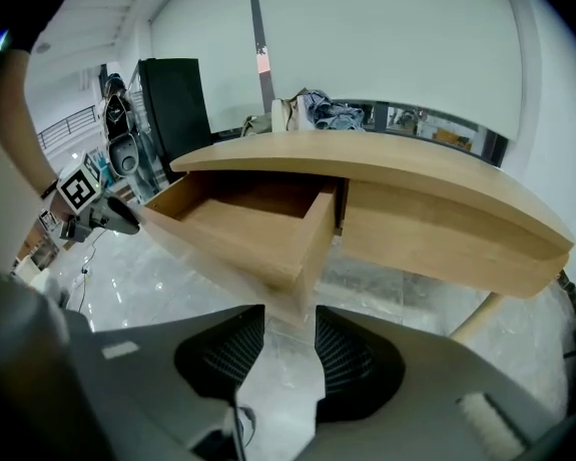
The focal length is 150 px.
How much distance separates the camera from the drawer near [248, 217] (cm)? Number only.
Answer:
21.0
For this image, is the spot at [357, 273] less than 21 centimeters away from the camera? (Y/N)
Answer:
N
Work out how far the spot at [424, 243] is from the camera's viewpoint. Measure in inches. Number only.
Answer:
5.3
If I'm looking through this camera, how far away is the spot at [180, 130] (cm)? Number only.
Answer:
69.9
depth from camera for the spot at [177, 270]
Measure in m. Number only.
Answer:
0.607
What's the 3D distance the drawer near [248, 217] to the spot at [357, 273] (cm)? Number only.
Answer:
45.8
